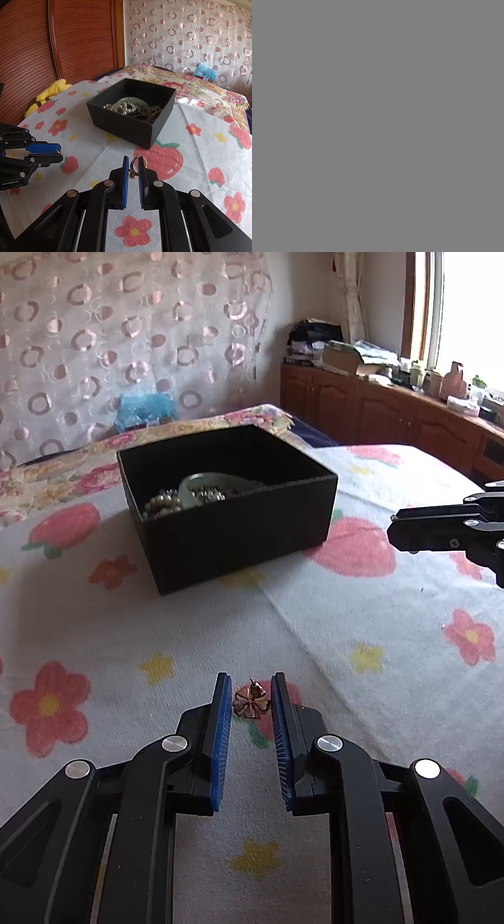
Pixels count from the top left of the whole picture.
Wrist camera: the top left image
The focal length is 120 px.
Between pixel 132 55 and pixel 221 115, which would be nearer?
pixel 221 115

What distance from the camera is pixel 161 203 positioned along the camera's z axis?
6.2 cm

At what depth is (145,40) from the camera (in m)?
1.681

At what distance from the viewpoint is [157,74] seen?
1171 millimetres

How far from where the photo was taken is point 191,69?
1575 millimetres

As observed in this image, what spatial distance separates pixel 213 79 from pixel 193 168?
1.818 m

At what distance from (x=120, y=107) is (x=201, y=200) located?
0.649ft

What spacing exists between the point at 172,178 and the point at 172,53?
80.15 inches

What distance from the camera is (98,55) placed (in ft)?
3.315

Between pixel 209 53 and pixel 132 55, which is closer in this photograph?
pixel 209 53

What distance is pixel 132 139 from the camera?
0.636 feet

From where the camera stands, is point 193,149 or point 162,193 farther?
point 193,149

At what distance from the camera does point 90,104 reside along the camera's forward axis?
198 millimetres

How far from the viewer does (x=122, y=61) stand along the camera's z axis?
208.1 cm

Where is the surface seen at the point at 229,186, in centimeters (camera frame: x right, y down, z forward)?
(16.1, 9.4, 11.6)

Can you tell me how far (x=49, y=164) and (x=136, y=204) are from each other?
0.425ft

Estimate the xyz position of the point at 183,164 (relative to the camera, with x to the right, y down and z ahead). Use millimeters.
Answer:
(89, 59, 162)

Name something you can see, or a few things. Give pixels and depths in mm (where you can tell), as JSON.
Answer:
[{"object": "gold ring", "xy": [133, 175]}, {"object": "yellow plush toy", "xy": [44, 97], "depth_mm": 539}, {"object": "pale green bangle", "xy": [132, 105]}, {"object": "open black box", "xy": [132, 124], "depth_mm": 169}]
